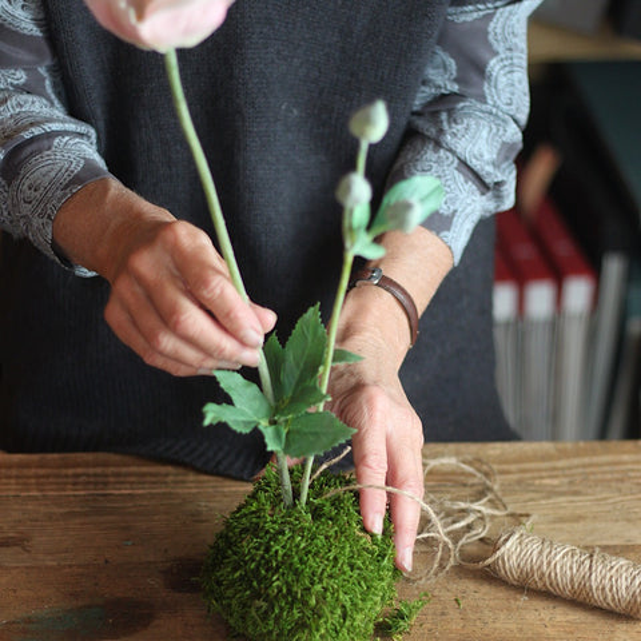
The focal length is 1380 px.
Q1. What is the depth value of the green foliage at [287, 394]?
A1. 86.2 centimetres

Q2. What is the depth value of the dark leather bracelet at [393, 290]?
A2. 104.1 centimetres

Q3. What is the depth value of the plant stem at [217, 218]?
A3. 79.2 centimetres

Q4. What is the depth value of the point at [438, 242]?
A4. 109.5 centimetres

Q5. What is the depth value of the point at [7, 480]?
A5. 106.1 centimetres

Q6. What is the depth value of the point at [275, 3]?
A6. 108.8 centimetres

